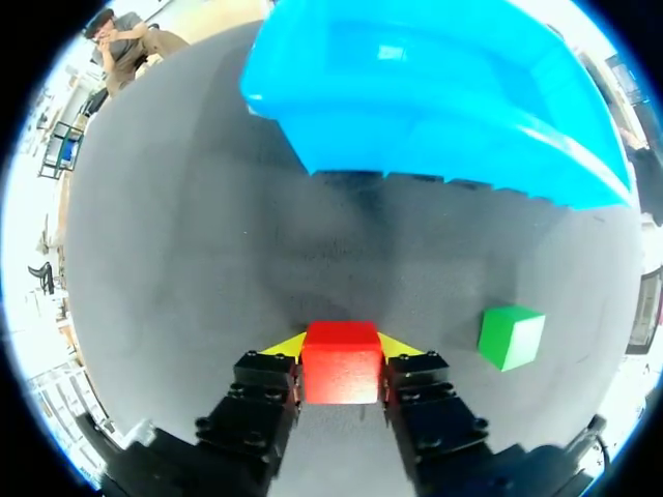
The red cube at column 341, row 360 or point column 250, row 200, which one's closer? the red cube at column 341, row 360
which is nearer, the green cube at column 510, row 335 or the blue plastic box at column 435, row 93 the blue plastic box
Range to point column 439, row 211? Spell it out. ten centimetres
Is point column 493, row 245 at a shallower depth than point column 306, row 391? Write 1 for yes and 0 for no. 0
For this photo, is point column 439, row 371 or point column 219, row 300 closer to the camera? point column 439, row 371
What depth would a depth sensor at the camera report for point column 366, row 179? Spell it out. ten centimetres
distance from the red cube at column 341, row 360 to the green cube at column 510, row 335? Spell it out. nine centimetres
